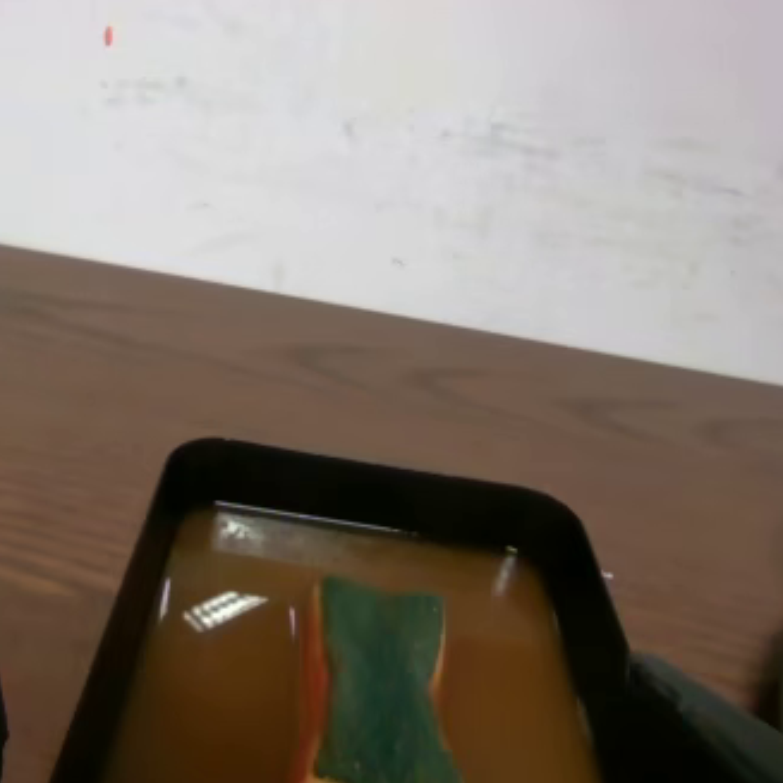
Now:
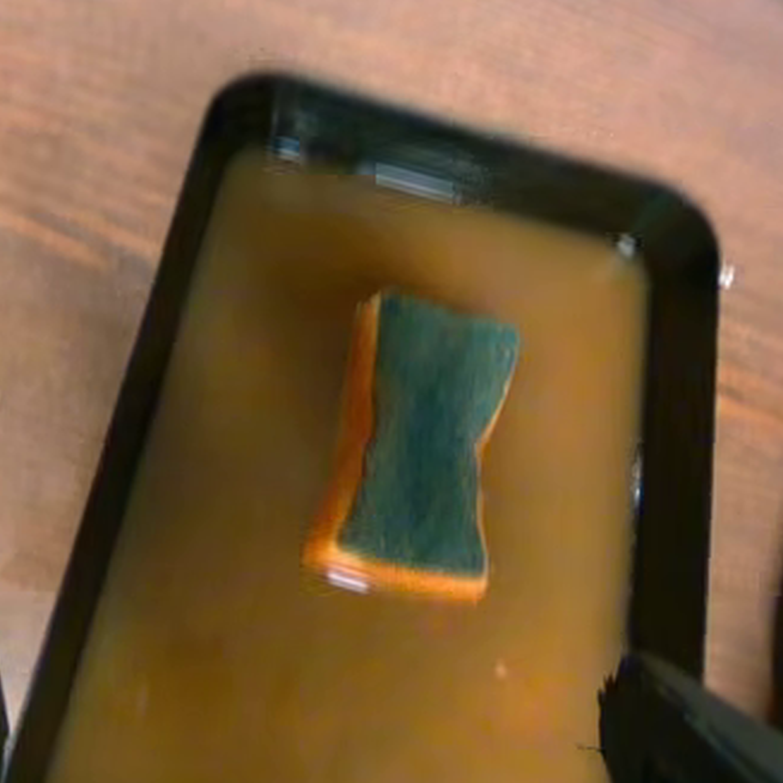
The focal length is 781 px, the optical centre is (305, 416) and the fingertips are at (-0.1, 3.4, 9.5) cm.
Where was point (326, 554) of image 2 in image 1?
out of view
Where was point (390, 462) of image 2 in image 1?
[351, 704]
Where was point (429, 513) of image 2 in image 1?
[397, 743]
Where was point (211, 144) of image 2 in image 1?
[168, 496]
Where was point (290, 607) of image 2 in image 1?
out of view
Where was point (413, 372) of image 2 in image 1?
[357, 634]
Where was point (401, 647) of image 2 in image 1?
out of view
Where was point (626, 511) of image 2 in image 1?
[585, 750]
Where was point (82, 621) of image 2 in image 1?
out of view
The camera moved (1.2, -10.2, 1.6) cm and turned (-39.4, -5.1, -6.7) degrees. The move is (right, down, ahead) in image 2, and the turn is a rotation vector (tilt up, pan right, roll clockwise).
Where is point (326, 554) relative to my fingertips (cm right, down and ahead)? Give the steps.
Same point in image 1: out of view, so can't triangulate
Depth ≈ 24.3 cm
Right of the camera = (x - centre x) * depth / focal length = (326 - 305) * 24.3 / 781 = 0.7 cm
Down from the camera = (y - centre y) * depth / focal length = (554 - 416) * 24.3 / 781 = 4.3 cm
From the fingertips = (right, down, depth) - fingertips = (0.7, 4.3, 24.3) - (-0.1, 3.4, 9.5) = (0.8, 0.9, 14.8) cm
If I closed now, would that point be between the fingertips? no
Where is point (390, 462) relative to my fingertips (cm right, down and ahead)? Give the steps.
Same point in image 1: (351, 704)
Lens distortion: small
Without the rotation = (351, 704) rotated by (39.4, 5.1, 6.7) degrees = (422, 154)
Shift in y = 154 - 462 = -308 px
Pixels from centre = 154 - 416 = -262 px
Depth = (focal length * move down - pixels from centre * move ahead) / shift = (781 * (-10.2) - (-262) * 1.6) / (-308) = (-7966.2 - (-419.2)) / (-308) = -7547 / (-308) = 24.5 cm
Right of the camera = (x - centre x) * depth / focal length = (390 - 305) * 24.5 / 781 = 2.7 cm
Down from the camera = (y - centre y) * depth / focal length = (462 - 416) * 24.5 / 781 = 1.4 cm
From the fingertips = (right, down, depth) - fingertips = (2.7, 1.4, 24.5) - (-0.1, 3.4, 9.5) = (2.8, -2.0, 15.0) cm
If I closed now, would that point be between the fingertips? no
